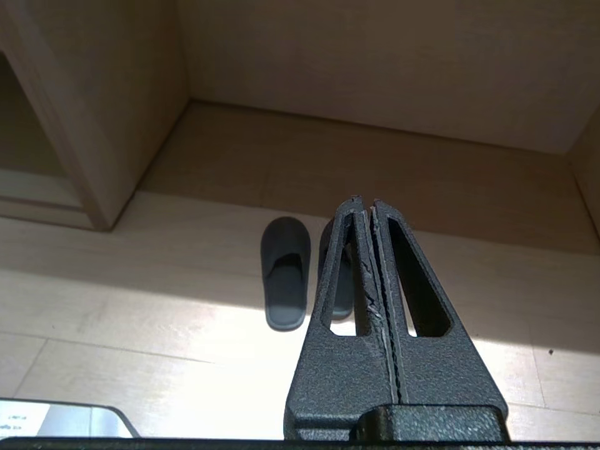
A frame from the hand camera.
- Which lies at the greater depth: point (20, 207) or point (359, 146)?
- point (359, 146)
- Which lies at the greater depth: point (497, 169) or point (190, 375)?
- point (497, 169)
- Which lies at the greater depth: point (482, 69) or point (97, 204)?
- point (482, 69)
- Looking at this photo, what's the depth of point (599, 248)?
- 93.5 centimeters
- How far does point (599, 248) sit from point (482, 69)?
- 54.3 centimeters
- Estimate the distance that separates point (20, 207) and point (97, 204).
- 18.6 centimeters
